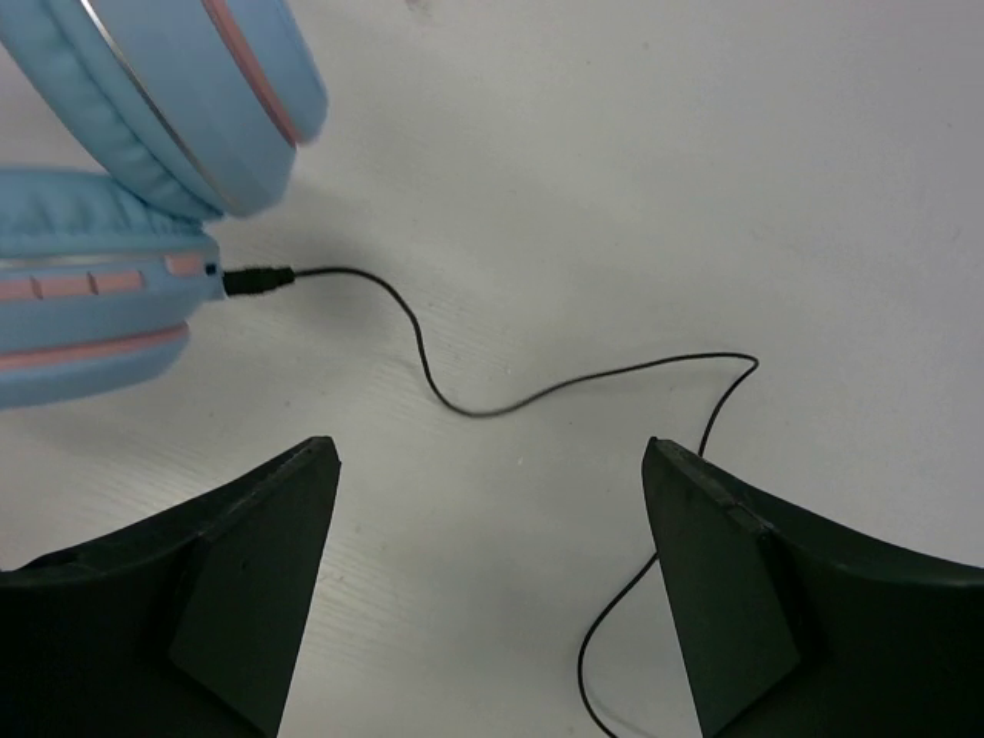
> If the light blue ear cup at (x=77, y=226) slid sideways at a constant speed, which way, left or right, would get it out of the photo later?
right
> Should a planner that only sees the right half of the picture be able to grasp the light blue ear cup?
no
